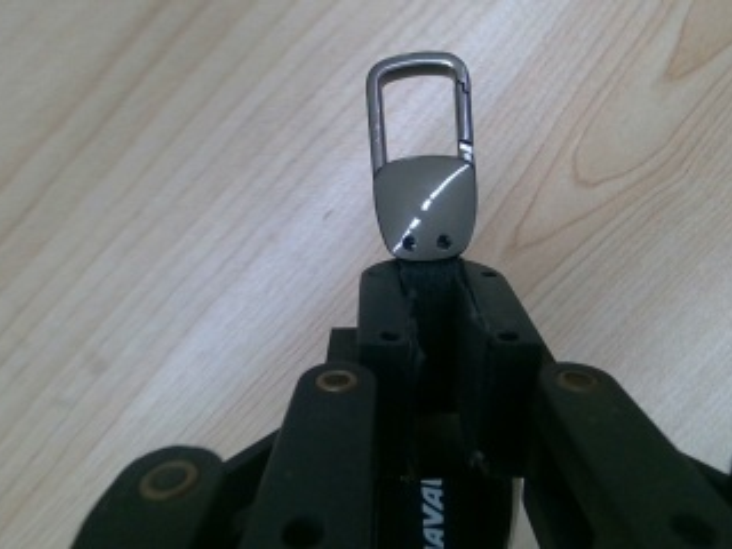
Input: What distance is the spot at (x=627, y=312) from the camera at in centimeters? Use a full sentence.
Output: The depth of the spot at (x=627, y=312) is 14.9 cm.
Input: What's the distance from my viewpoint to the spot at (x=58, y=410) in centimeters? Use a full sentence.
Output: The distance between the camera and the spot at (x=58, y=410) comes out to 15.7 cm.
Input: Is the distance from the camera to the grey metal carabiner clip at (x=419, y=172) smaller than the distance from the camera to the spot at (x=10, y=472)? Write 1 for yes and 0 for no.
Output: 1
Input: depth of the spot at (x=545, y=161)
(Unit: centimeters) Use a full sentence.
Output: The camera depth at the spot at (x=545, y=161) is 15.0 cm.
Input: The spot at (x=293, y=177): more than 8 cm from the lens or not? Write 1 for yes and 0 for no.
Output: 1
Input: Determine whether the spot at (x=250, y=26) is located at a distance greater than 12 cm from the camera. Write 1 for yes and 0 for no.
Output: 1
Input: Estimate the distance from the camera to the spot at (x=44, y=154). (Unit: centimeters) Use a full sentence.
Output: Measured from the camera, the spot at (x=44, y=154) is 15.7 cm away.
